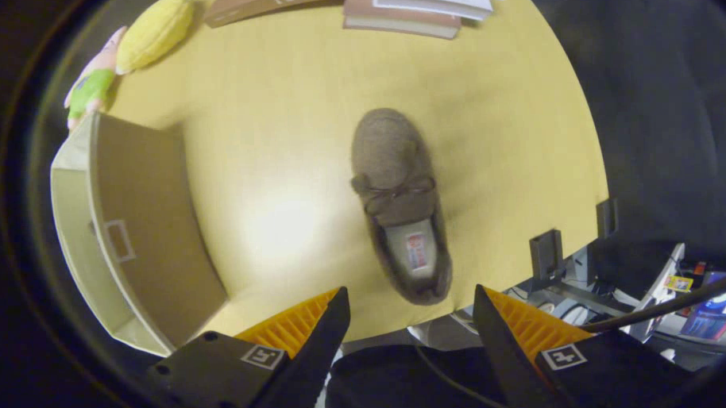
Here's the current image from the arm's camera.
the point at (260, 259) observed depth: 31.4 cm.
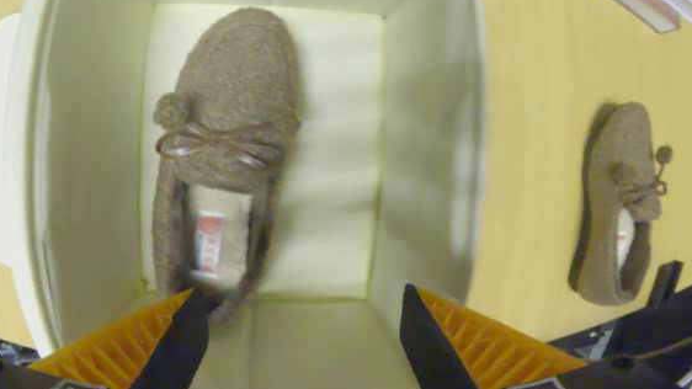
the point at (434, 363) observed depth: 11.2 cm.
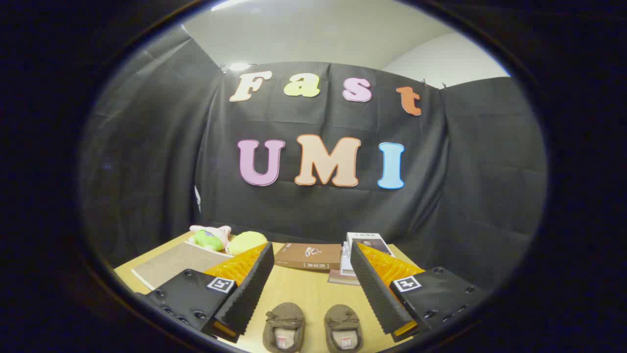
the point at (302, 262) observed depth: 52.7 cm.
